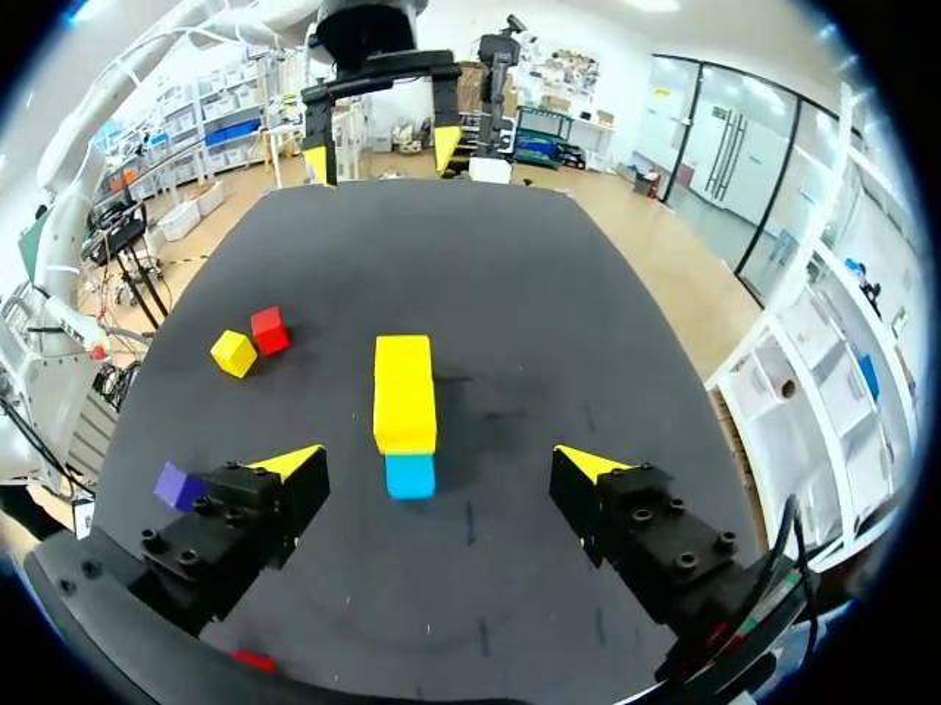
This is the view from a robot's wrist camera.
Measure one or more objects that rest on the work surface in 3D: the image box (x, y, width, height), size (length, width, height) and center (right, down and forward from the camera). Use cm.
- yellow cube: [210, 330, 47, 49], [3.5, 3.3, 3.1], [-22.0, 0.6, 23.1] cm
- red cube: [251, 307, 39, 48], [3.2, 3.1, 3.0], [-19.1, -1.7, 25.5] cm

